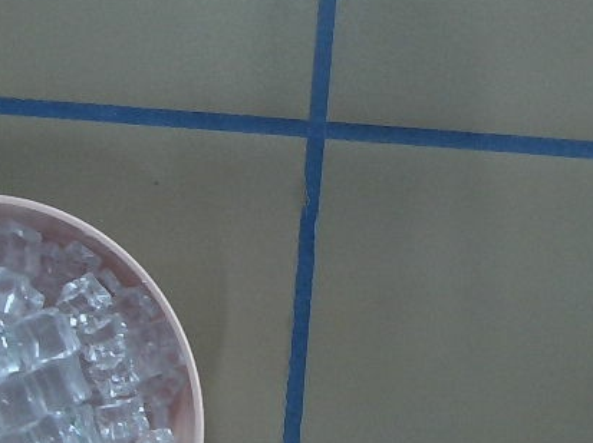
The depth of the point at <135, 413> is 0.33 m.
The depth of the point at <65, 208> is 0.38 m.
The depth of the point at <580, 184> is 0.39 m.
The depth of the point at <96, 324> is 0.32 m.
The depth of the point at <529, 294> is 0.38 m.
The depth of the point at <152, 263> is 0.38 m.
